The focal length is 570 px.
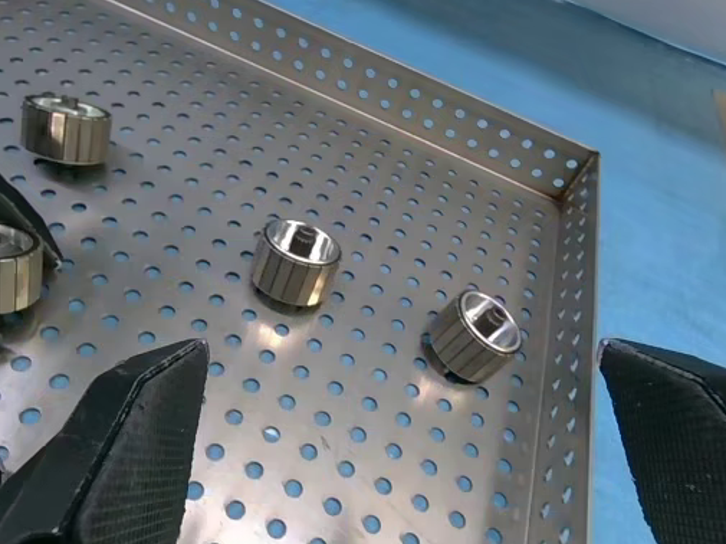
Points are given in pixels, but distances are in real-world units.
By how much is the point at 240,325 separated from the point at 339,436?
6.0 centimetres

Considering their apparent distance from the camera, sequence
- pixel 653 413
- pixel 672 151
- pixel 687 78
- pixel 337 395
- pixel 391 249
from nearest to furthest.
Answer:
pixel 653 413, pixel 337 395, pixel 391 249, pixel 672 151, pixel 687 78

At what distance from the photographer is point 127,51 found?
0.334m

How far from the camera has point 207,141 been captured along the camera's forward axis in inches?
11.93

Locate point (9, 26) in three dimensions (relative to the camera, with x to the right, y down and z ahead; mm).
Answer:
(-197, -137, 311)

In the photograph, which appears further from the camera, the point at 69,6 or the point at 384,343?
the point at 69,6

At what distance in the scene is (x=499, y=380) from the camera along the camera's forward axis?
252 millimetres

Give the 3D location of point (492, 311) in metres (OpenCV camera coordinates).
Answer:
(0.055, 0.017, 0.244)

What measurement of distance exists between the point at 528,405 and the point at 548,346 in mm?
39

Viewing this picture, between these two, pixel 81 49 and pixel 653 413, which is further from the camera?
pixel 81 49

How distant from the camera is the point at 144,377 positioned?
0.078 meters

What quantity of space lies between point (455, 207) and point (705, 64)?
1.666 ft

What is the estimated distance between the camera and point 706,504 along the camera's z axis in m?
0.072

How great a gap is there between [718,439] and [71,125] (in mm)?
246

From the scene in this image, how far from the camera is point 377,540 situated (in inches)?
7.39

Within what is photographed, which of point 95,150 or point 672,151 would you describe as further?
point 672,151

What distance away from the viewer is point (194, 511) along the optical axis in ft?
0.572

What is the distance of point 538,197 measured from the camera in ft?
1.212

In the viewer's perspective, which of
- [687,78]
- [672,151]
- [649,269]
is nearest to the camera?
[649,269]

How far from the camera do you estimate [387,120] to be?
0.370 metres

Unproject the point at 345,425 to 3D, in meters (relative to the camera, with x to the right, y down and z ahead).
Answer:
(-0.007, 0.058, 0.213)

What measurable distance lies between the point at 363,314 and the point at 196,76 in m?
0.190

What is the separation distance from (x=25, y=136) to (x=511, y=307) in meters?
0.236
